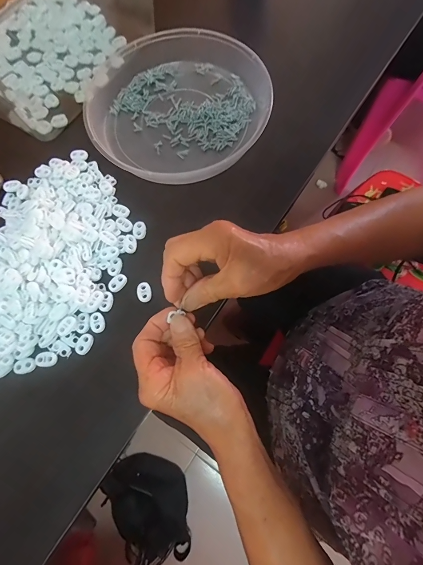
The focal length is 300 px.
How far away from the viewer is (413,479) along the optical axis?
0.20 metres

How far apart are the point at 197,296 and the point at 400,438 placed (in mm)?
188

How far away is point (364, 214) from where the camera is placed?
0.29 m

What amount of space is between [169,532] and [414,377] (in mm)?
983

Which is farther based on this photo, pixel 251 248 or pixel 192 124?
pixel 192 124

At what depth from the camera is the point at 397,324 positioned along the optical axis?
26.6cm

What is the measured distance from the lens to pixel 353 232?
0.27 meters

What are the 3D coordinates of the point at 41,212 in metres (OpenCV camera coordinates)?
(-0.199, -0.082, 0.351)

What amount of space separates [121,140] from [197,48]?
178mm

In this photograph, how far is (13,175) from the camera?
39.2cm

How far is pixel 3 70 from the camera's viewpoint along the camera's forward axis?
460 mm

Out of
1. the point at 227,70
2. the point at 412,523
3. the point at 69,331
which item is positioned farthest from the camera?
the point at 227,70

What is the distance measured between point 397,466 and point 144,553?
97.3 cm

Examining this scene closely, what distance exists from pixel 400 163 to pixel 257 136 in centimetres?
134.0

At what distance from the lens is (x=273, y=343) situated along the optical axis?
1.801ft

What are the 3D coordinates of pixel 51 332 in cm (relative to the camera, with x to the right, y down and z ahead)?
(-16.9, 5.3, 31.6)

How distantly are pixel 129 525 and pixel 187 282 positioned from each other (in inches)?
37.98

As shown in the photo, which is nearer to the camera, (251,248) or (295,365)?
(251,248)

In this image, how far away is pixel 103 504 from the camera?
0.92 m

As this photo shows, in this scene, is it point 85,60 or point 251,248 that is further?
point 85,60

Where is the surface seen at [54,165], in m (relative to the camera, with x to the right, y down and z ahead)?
(-0.206, -0.153, 0.393)

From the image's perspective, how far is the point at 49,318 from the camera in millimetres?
315

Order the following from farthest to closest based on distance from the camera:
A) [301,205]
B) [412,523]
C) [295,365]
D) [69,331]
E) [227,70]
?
[301,205], [227,70], [295,365], [69,331], [412,523]
